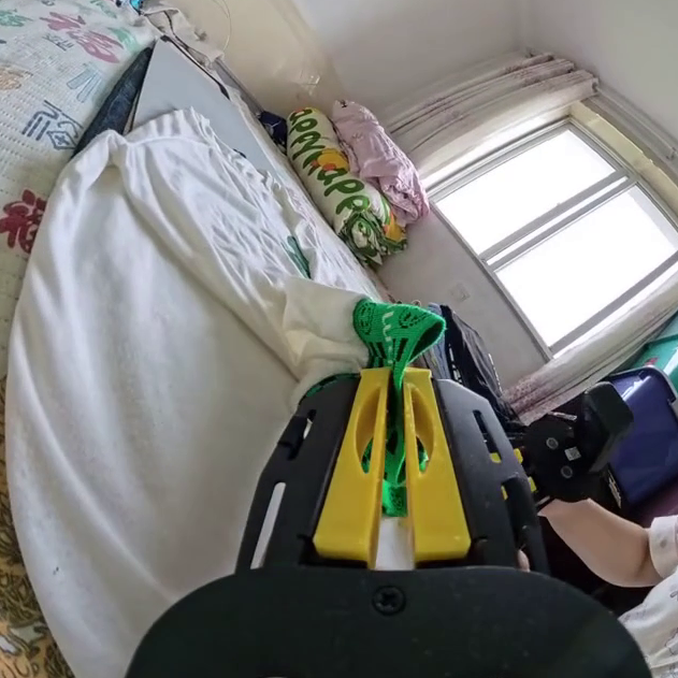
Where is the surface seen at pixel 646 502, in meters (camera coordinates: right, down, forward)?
(1.378, 0.739, 0.768)

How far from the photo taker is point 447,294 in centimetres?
223.2

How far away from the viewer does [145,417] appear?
0.545ft

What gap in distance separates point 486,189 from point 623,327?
1858mm

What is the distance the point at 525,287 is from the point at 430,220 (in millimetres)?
995

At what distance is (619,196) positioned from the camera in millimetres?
1903

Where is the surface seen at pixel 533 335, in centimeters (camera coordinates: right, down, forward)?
(138.9, -4.4, 188.6)

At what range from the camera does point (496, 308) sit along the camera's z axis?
2.043 m

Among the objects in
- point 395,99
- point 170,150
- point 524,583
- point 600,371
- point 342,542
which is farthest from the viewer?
point 395,99

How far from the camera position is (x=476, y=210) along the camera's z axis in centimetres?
255.4

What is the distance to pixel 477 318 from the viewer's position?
209.7 centimetres

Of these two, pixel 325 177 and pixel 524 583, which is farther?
pixel 325 177

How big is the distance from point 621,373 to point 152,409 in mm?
1946

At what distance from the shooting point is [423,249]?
2371 millimetres

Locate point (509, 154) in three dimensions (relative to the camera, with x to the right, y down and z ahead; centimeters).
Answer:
(165.5, -196.4, 247.7)

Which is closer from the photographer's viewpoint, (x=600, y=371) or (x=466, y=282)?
(x=600, y=371)

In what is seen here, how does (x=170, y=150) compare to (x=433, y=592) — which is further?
(x=170, y=150)

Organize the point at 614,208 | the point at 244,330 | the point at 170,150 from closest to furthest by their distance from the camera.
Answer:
the point at 244,330
the point at 170,150
the point at 614,208

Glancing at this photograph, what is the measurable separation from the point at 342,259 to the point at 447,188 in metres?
2.060

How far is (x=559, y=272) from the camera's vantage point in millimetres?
2110

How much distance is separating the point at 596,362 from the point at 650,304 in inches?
24.87

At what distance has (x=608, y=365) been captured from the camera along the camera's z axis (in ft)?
4.629

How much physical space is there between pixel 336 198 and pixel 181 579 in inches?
78.31
